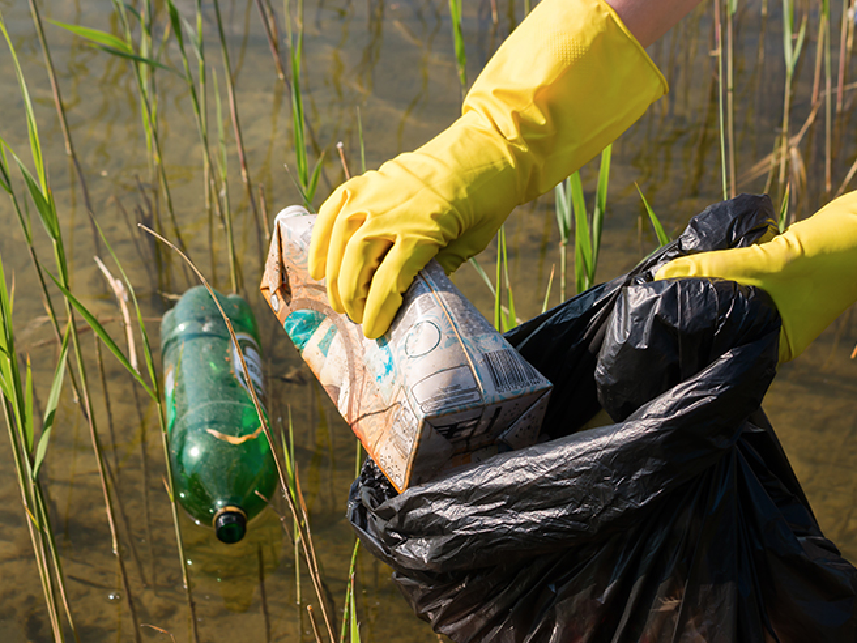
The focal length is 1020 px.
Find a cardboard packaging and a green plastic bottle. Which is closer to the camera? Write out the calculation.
Cardboard packaging: pixel (408, 366), depth ≈ 66.1 cm
Green plastic bottle: pixel (214, 412), depth ≈ 106.0 cm
Compare the depths: 66.1 < 106.0
Closer to the camera: cardboard packaging
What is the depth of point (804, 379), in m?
1.298
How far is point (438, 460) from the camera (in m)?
0.667
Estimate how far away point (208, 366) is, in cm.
112.4
